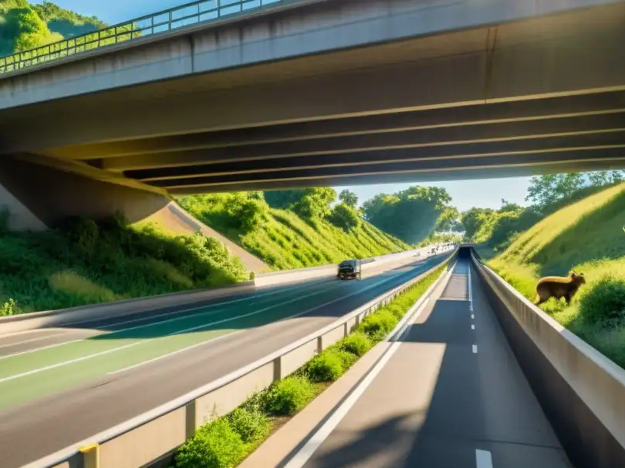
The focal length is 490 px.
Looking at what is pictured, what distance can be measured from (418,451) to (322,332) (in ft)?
16.3

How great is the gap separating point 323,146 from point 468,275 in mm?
35134

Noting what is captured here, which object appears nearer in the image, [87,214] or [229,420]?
[229,420]

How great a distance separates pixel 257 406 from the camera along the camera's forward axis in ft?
24.7

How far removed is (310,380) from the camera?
32.0 feet

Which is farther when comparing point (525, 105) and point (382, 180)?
point (382, 180)

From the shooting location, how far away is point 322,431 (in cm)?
695

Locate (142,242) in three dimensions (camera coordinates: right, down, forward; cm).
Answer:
(-1113, 53, 3186)

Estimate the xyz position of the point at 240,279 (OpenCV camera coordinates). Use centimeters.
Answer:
(-566, 355, 3813)

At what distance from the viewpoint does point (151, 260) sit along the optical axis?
101 feet

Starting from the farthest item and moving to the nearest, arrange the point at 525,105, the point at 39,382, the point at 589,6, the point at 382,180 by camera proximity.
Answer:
the point at 382,180 → the point at 525,105 → the point at 589,6 → the point at 39,382

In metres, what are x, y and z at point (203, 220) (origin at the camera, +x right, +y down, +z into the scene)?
(-11.69, -1.47, 52.37)

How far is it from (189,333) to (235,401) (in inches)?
416

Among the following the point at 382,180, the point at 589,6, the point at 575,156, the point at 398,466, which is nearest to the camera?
the point at 398,466

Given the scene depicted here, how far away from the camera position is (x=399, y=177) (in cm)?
3197

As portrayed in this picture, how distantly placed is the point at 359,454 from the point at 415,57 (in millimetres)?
13379

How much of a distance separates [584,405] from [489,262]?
5422 centimetres

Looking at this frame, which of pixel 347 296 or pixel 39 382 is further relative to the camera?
pixel 347 296

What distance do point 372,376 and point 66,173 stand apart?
25.0m

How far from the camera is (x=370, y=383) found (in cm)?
968

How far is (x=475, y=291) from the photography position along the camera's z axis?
1314 inches

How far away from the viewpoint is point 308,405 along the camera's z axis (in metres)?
8.25

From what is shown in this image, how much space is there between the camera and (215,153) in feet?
85.4
